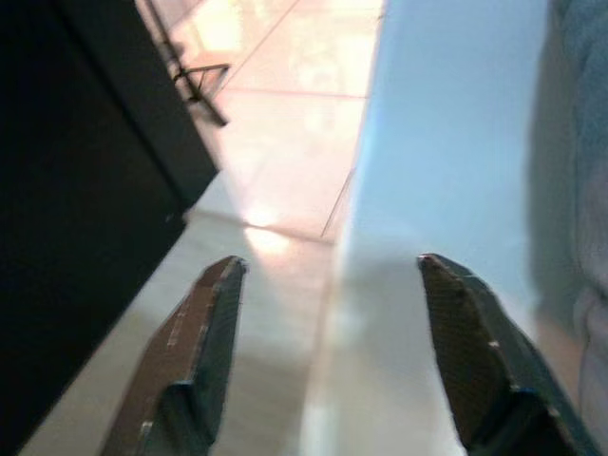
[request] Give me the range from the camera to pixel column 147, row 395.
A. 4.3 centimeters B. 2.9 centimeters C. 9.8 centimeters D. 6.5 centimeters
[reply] D
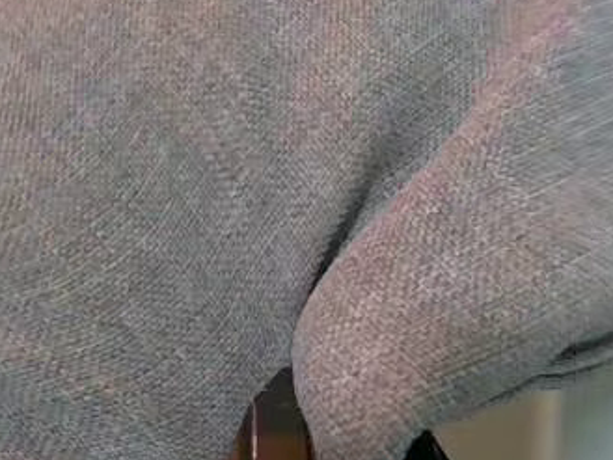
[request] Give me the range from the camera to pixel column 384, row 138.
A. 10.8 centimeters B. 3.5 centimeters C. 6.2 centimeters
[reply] A
